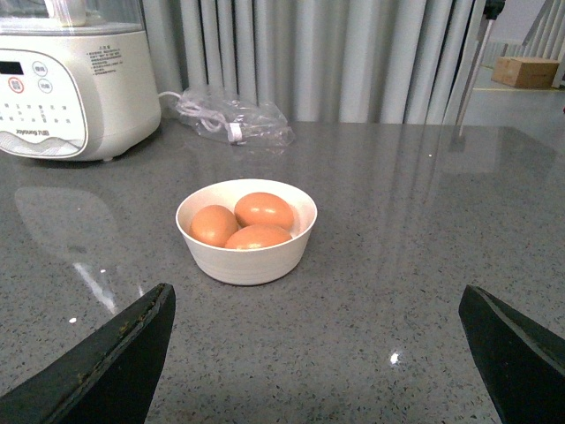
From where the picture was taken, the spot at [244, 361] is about 23 centimeters away.
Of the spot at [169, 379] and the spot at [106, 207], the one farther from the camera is the spot at [106, 207].
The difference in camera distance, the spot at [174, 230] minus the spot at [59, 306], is 9 centimeters.
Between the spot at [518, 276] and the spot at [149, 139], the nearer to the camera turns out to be the spot at [518, 276].
